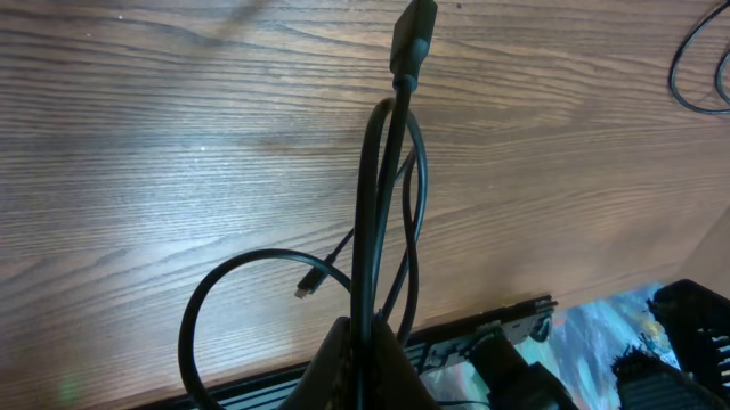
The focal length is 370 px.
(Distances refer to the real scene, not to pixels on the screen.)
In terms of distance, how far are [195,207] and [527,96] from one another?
12.16 inches

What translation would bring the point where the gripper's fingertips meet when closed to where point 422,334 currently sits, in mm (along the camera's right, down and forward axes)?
(77, 141, 408)

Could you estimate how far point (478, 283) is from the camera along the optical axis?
0.50 meters

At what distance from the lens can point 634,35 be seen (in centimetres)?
36.0

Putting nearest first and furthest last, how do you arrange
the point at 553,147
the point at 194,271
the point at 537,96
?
the point at 194,271, the point at 537,96, the point at 553,147

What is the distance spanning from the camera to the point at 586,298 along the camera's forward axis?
0.68 metres

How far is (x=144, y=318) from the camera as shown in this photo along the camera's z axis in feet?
1.05

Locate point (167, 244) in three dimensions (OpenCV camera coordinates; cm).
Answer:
(-15.6, 3.0, 28.9)

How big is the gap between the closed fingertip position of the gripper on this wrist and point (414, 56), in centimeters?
7.7

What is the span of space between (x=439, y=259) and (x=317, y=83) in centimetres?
25.8

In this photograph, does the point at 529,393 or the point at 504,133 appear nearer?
the point at 504,133

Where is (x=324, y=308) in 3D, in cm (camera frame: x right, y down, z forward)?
(-4.6, 11.2, 40.5)

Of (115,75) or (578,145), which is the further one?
(578,145)

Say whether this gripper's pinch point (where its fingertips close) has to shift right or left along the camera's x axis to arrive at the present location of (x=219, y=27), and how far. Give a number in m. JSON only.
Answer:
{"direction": "left", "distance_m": 0.088}

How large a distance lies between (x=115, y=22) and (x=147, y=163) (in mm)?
88

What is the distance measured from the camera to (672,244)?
0.70 meters

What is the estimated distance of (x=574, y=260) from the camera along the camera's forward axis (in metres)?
0.57

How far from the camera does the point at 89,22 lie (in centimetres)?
19.8

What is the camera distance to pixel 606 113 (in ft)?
1.34

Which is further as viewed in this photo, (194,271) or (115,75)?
(194,271)

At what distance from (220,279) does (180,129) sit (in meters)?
0.14

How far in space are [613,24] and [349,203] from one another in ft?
0.97

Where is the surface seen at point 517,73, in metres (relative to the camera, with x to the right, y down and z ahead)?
(0.135, -0.118, 0.329)

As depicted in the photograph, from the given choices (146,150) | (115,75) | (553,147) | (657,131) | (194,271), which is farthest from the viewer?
(657,131)

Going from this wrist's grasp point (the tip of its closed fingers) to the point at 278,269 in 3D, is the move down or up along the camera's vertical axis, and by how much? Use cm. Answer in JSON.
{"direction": "down", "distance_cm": 2.6}

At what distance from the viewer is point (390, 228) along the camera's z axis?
37.5 cm

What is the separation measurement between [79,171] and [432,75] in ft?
0.85
